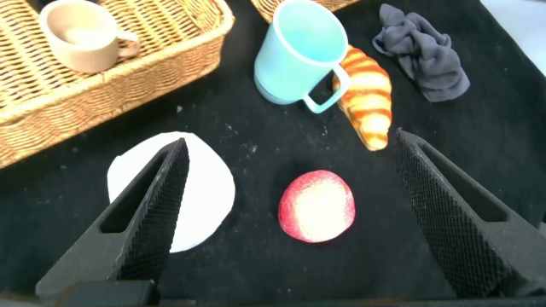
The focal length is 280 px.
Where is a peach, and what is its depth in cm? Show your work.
Location: (317, 205)
Edge pixels: (278, 206), (355, 206)
Apparent size = 355 - 278 = 77 px
Physical size: about 7.2 cm
Distance = focal length * physical size / apparent size = 280 * 7.2 / 77 = 26.2 cm
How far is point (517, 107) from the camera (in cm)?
50.8
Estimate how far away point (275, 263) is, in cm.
26.8
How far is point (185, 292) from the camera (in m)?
0.234
